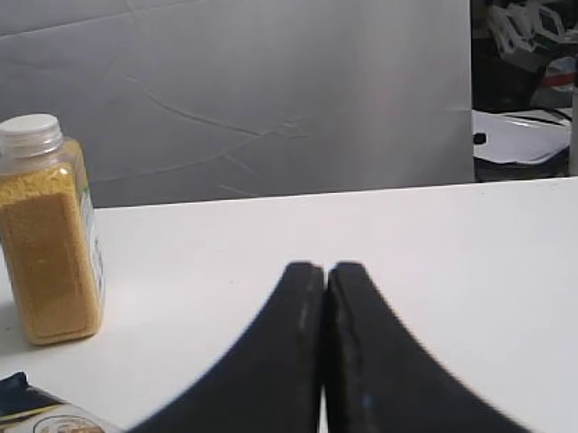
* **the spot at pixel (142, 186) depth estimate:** 110 cm
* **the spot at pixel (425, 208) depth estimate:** 68 cm
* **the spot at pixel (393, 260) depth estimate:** 59 cm
